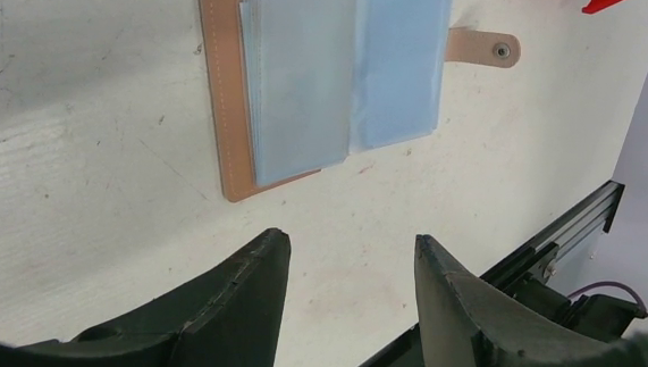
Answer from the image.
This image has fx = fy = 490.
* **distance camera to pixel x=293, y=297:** 0.322 m
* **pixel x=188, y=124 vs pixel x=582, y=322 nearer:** pixel x=188, y=124
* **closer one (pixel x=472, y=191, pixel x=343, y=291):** pixel x=343, y=291
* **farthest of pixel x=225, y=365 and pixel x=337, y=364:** pixel x=337, y=364
